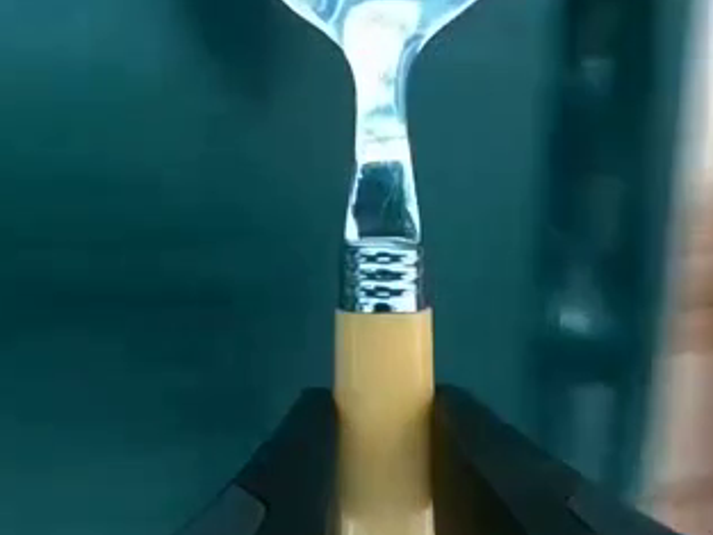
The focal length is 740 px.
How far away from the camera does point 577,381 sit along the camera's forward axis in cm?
17.8

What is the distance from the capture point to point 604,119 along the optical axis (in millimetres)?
169

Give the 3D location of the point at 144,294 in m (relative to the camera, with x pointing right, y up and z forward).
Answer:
(-0.040, -0.005, 0.138)

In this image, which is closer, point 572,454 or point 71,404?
point 71,404

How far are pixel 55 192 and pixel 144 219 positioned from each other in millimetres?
16

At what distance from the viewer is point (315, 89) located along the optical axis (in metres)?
0.14

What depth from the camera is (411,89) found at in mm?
153

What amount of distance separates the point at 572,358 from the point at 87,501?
4.42 inches

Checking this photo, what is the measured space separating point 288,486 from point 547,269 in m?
0.11

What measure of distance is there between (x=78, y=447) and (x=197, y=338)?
31 millimetres

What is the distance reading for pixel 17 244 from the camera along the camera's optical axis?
128 millimetres

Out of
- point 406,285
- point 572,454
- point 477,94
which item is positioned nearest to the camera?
point 406,285

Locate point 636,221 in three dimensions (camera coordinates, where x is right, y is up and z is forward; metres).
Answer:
(0.065, 0.011, 0.177)

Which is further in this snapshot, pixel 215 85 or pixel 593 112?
pixel 593 112

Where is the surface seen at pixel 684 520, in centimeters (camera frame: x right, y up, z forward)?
(8.6, -6.7, 19.6)

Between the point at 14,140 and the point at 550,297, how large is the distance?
0.383 ft

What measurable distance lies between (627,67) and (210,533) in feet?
0.47

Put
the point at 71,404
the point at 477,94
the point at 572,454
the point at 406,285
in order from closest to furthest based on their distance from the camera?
the point at 406,285, the point at 71,404, the point at 477,94, the point at 572,454

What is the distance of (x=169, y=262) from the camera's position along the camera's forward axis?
0.14 meters

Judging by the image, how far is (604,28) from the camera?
6.48 inches

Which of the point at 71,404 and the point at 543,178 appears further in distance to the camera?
the point at 543,178

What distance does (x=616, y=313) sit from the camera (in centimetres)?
17.9

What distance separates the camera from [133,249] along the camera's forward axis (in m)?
0.14
